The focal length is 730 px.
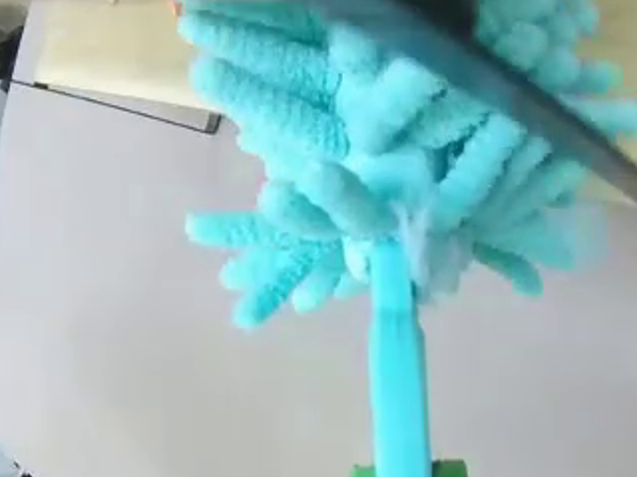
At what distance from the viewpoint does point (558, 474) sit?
0.361 m

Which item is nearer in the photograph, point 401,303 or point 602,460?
point 401,303

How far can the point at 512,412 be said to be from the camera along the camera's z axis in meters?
0.385

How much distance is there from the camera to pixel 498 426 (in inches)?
15.33

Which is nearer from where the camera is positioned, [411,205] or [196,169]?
[411,205]

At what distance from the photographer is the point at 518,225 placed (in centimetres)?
13.0

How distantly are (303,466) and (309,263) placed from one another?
36.7 cm

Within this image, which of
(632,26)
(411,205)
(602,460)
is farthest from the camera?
(602,460)

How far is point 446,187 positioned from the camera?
0.390ft

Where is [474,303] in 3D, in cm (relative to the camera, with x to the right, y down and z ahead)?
(9.0, 3.6, 41.0)

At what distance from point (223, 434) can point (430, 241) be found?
0.434m

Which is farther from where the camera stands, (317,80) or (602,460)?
(602,460)

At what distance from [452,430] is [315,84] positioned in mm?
326

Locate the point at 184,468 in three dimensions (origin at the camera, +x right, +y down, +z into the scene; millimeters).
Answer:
(-106, 179, 541)

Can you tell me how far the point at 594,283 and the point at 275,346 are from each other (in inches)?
8.98

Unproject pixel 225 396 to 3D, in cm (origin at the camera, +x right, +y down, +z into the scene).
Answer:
(-6.9, 11.7, 52.5)

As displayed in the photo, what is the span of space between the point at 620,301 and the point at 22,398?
2.040 ft

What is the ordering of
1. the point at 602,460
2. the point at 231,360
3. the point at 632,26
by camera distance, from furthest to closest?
the point at 231,360 → the point at 602,460 → the point at 632,26

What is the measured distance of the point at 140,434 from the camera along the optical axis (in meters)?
0.585

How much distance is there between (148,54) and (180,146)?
23.7 centimetres

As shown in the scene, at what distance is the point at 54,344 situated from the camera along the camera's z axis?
678 millimetres

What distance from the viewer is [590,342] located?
1.186ft

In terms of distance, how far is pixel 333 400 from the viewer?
461 millimetres
